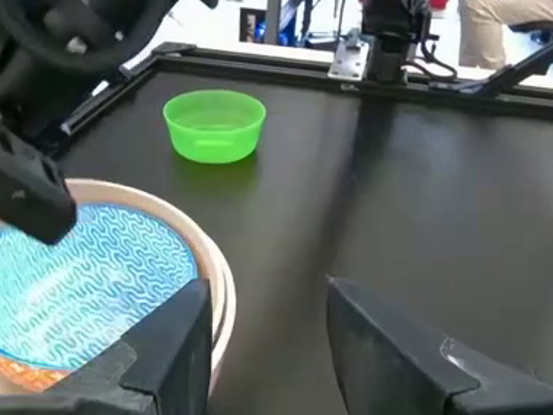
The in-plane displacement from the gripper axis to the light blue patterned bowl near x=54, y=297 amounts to 10.3 cm left and 7.1 cm down.
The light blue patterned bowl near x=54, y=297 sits 17.7 cm from the gripper's fingertips.
